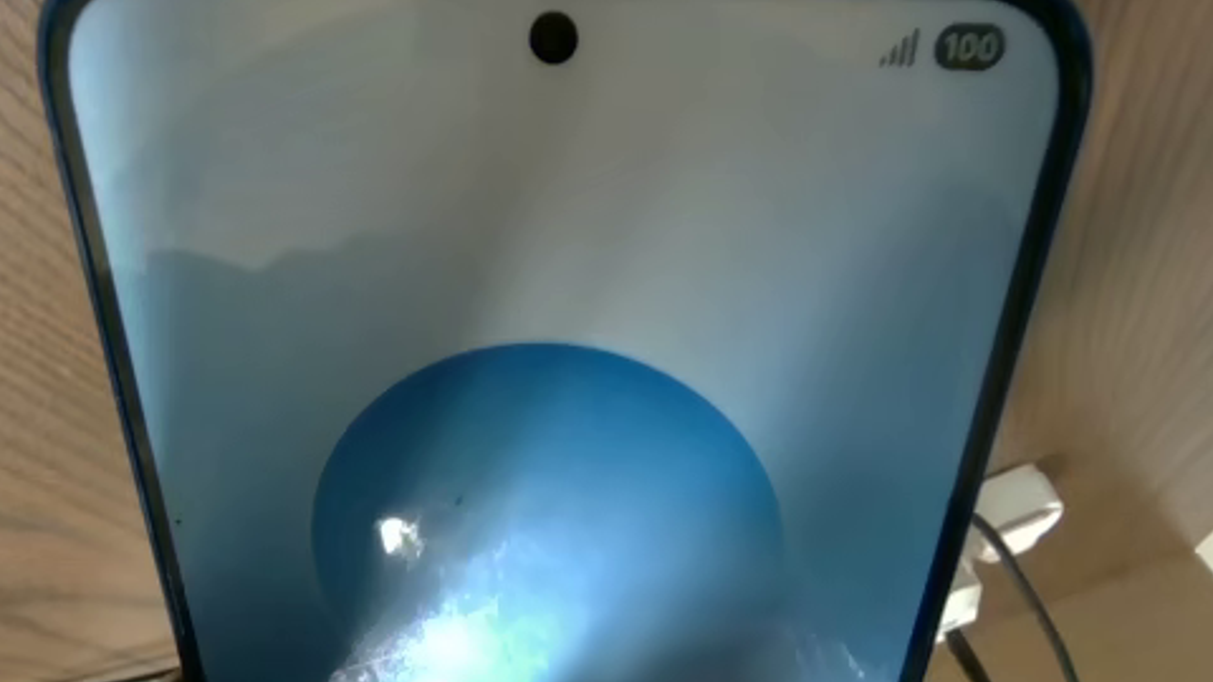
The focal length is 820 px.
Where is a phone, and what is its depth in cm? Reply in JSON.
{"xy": [562, 261], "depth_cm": 6.8}
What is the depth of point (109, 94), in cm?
6.3
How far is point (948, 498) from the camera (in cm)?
7.5
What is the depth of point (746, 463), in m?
0.075
